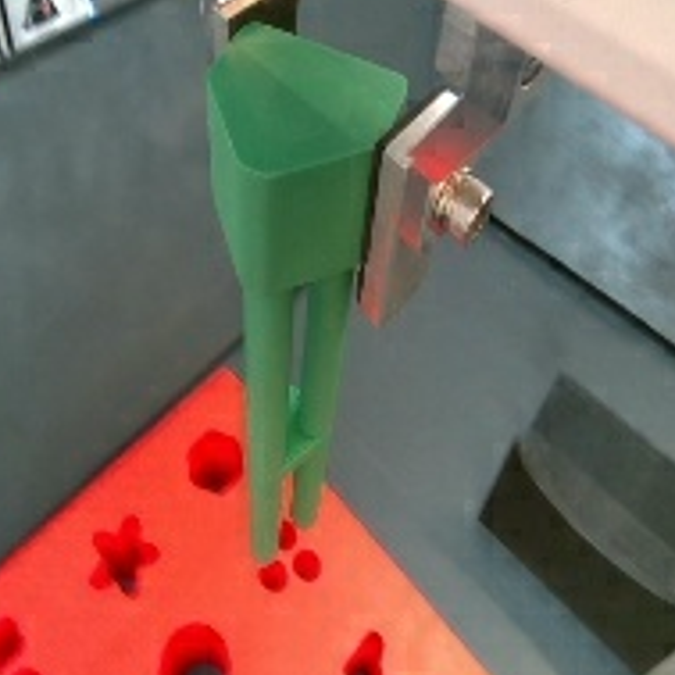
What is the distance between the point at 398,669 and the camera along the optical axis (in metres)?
0.304

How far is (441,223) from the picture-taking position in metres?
0.114

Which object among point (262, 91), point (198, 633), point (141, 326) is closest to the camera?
point (262, 91)

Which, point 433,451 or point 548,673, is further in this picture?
point 433,451

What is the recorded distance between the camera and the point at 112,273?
1.298 feet

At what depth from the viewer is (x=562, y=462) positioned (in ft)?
1.437

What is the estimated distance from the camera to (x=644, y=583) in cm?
33.6

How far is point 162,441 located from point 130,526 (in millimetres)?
46

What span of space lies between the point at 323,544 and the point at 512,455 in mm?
127

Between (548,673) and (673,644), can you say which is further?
(548,673)

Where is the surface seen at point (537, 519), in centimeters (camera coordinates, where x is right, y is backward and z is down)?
(12.7, -37.3, 8.8)

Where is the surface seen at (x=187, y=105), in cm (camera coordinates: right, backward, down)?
(-11.9, -43.3, -13.8)

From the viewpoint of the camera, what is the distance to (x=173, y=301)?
42.6cm

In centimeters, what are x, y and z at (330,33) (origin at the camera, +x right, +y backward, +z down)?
(-0.7, -52.3, -21.3)

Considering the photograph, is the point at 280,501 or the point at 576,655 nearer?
the point at 280,501

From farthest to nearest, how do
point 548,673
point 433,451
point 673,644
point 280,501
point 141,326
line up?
point 433,451
point 141,326
point 548,673
point 673,644
point 280,501

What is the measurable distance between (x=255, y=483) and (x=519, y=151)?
47.3cm

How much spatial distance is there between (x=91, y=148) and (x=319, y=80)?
321 mm

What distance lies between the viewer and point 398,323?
19.75 inches

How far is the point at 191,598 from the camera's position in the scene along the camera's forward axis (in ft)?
1.014

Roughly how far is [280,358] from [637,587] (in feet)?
0.949

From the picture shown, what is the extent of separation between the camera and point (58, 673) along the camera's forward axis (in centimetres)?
28.0

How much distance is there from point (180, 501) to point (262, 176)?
0.265m
